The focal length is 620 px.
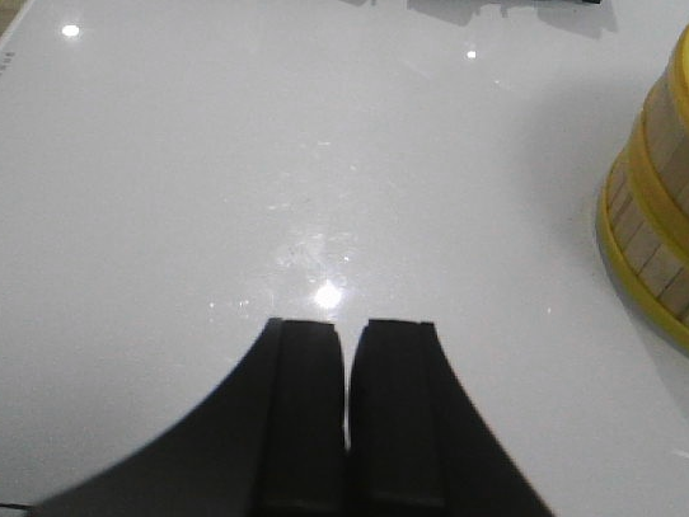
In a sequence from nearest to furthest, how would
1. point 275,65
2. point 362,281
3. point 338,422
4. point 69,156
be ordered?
point 338,422, point 362,281, point 69,156, point 275,65

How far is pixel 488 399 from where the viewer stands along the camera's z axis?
359 millimetres

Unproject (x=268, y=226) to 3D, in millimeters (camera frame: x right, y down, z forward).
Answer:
(-52, -22, 425)

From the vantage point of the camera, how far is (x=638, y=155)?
37.8cm

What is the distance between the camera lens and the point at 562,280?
1.335ft

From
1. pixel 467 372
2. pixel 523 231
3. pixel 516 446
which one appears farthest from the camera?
pixel 523 231

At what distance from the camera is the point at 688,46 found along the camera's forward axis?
341 mm

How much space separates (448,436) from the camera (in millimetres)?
85

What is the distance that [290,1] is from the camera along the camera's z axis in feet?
1.89

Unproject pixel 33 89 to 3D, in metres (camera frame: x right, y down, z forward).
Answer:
(-0.248, -0.135, 0.496)

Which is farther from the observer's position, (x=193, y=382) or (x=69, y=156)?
(x=69, y=156)

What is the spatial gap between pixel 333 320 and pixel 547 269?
14.6 cm

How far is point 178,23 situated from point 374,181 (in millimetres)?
251

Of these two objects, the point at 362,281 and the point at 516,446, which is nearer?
the point at 516,446

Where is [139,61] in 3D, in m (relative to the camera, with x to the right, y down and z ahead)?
(-0.173, -0.166, 0.521)

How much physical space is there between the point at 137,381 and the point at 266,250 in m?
0.11

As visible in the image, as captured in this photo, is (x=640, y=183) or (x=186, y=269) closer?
(x=640, y=183)

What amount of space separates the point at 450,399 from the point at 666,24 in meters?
0.60

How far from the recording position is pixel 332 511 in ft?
0.24

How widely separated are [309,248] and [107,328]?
13.3 cm

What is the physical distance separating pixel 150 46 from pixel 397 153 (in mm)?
240

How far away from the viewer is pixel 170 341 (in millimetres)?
374

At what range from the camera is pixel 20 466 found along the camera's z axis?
331 mm
